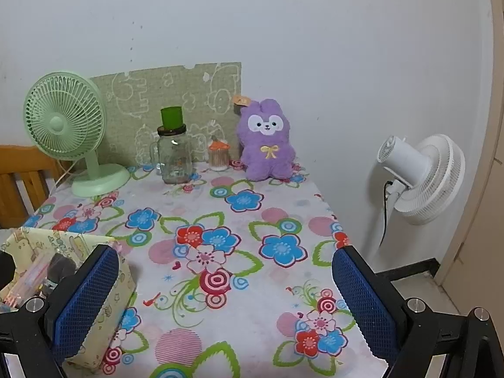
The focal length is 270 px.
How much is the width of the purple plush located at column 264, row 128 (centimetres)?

roughly 12.1 centimetres

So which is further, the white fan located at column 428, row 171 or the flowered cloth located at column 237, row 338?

The white fan is more distant.

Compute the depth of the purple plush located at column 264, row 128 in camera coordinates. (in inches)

Depth: 26.0 inches.

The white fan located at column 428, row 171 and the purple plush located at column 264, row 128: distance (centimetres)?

49.4 centimetres

